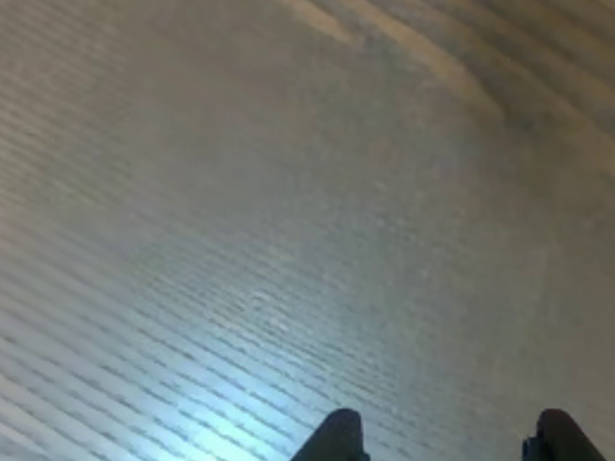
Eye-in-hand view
- the surface at (445,412) camera depth (cm): 28.4
- camera-to-surface at (381,376) distance (cm): 28.6
- the surface at (248,158) depth (from camera) (cm): 29.0
- the surface at (604,376) range from camera (cm): 27.7
- dist the surface at (257,207) to the surface at (91,245) (cm): 6.1
